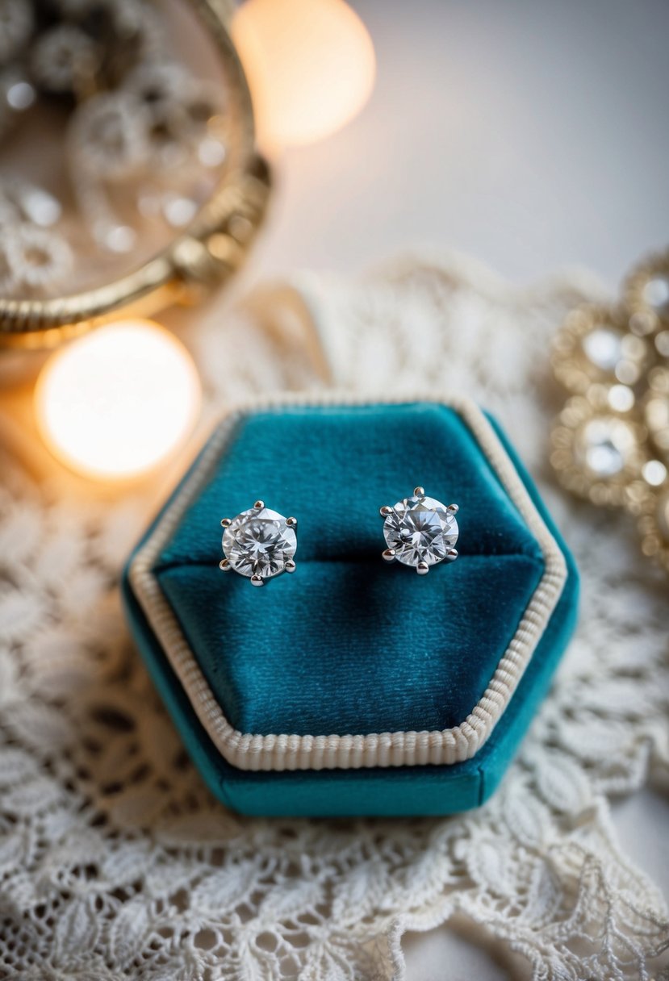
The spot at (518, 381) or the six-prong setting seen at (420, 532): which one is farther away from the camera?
The spot at (518, 381)

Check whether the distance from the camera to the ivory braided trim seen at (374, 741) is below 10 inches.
Yes

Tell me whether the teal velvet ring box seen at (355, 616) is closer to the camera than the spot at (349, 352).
Yes

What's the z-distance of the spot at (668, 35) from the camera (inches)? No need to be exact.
8 inches

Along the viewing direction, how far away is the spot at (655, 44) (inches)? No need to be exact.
8 inches

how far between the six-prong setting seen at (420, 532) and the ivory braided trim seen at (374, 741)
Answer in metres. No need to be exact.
0.02 metres

